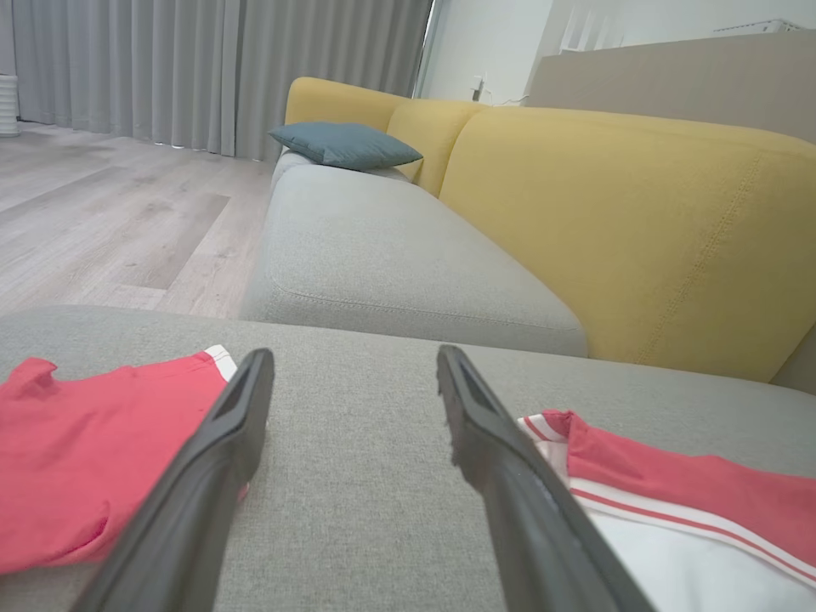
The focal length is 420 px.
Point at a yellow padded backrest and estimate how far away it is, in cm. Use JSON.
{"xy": [686, 223], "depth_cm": 58.6}
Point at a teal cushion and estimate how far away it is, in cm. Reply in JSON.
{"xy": [346, 145], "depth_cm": 157.6}
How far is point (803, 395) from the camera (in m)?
0.56
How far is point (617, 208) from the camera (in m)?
0.71
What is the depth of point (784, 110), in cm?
72.9
